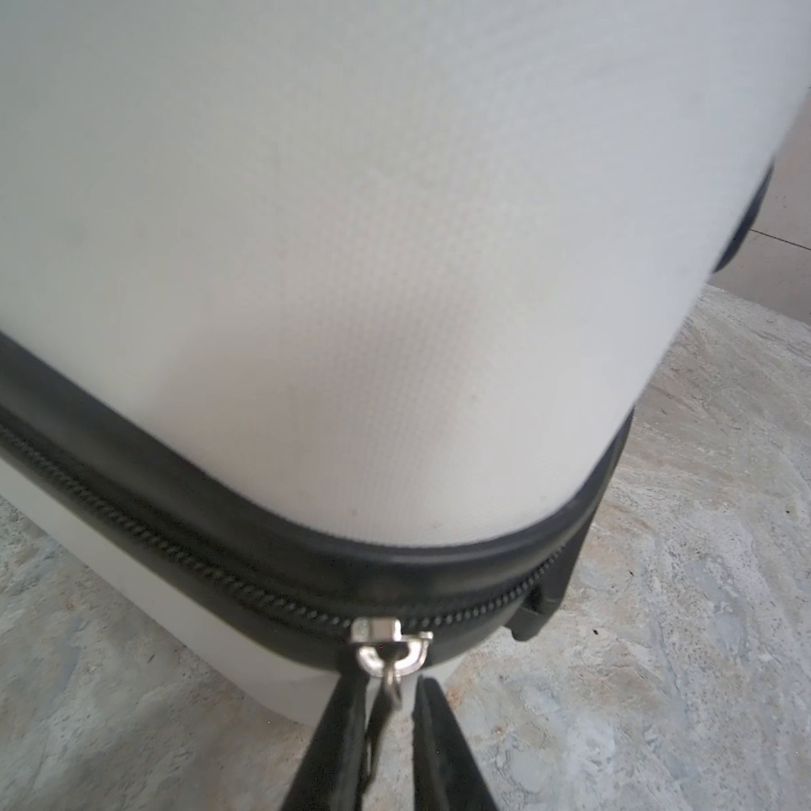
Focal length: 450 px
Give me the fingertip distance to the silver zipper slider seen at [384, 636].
Roughly 1.7 cm.
